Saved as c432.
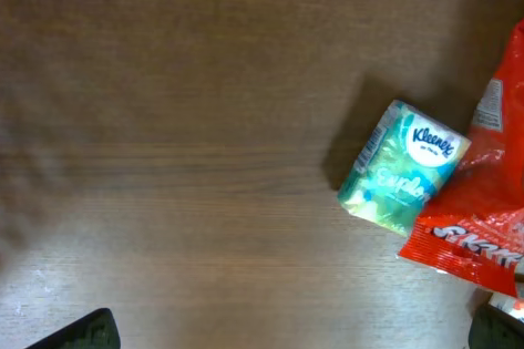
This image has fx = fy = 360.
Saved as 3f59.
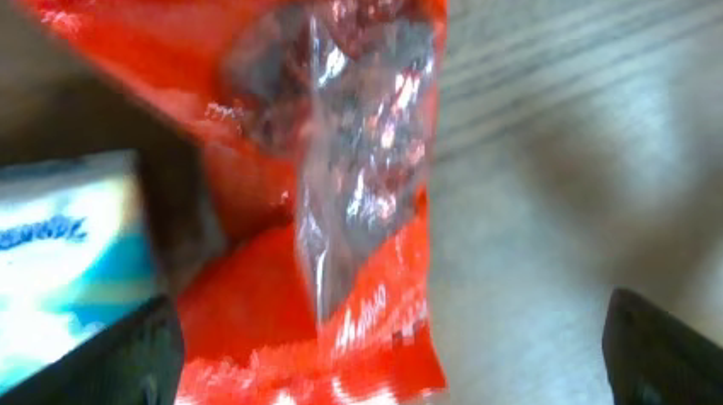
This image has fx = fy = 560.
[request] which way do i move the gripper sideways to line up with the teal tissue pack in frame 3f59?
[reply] left
